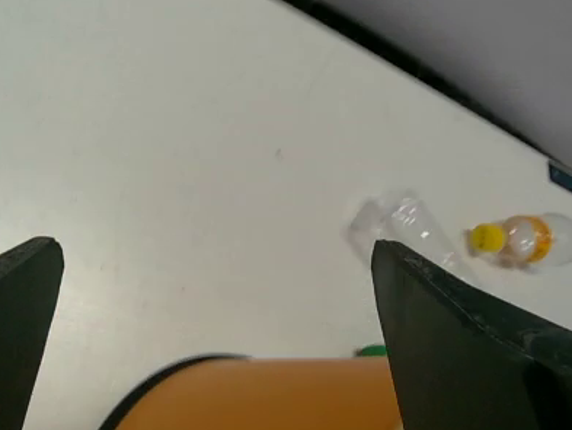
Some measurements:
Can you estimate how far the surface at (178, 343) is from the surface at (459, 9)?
Roughly 47.5 cm
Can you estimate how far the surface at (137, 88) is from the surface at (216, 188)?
Roughly 10.5 cm
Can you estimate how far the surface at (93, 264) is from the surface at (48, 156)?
Roughly 8.4 cm
